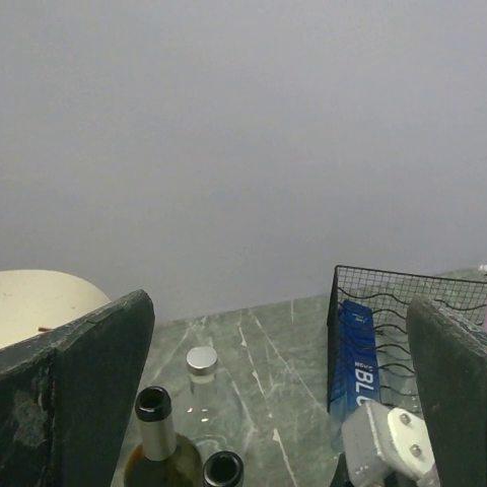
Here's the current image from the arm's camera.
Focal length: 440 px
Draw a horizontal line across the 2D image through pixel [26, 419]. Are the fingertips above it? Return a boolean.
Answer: True.
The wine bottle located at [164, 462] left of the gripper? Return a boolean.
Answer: True
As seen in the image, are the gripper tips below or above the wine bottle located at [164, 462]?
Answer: The gripper tips appear above the wine bottle located at [164, 462] in the image.
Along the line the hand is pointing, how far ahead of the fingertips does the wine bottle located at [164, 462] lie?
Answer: 14 mm along the approach axis.
